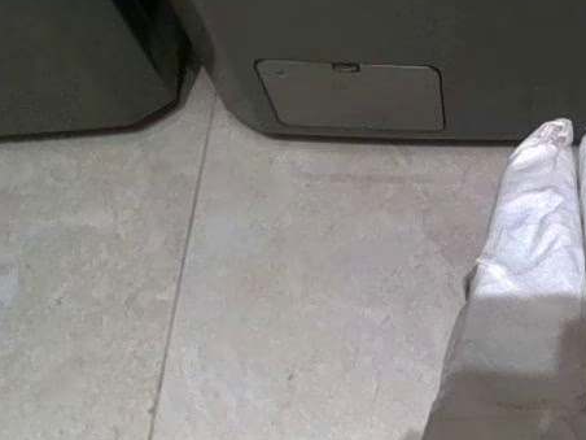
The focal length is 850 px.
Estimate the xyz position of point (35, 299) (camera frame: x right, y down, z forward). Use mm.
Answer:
(-240, 76, 908)

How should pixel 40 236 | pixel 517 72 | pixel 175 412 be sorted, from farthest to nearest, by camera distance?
pixel 40 236 > pixel 175 412 > pixel 517 72

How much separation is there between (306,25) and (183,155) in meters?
0.27

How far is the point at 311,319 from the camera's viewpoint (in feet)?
2.75

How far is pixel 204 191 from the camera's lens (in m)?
0.92

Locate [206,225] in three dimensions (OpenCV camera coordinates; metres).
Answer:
(-0.081, 0.004, 0.903)

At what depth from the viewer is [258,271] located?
87.2 centimetres

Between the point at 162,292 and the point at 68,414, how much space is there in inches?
5.38

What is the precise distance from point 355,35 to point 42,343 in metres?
0.43

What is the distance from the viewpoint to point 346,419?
793mm

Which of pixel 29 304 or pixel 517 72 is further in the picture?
pixel 29 304

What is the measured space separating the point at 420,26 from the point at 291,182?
26.3cm

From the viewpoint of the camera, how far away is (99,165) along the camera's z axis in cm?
95.5

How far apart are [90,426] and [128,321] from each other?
101mm

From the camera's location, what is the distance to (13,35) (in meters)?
0.81

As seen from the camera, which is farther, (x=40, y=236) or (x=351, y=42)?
(x=40, y=236)

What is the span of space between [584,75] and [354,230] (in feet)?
0.91

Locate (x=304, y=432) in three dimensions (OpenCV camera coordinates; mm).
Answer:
(12, 193, 798)

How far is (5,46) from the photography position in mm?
822

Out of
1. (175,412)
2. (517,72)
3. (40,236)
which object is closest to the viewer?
(517,72)

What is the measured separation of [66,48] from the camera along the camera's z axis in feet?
2.71

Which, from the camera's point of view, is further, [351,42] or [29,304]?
[29,304]

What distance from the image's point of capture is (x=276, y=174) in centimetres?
91.3
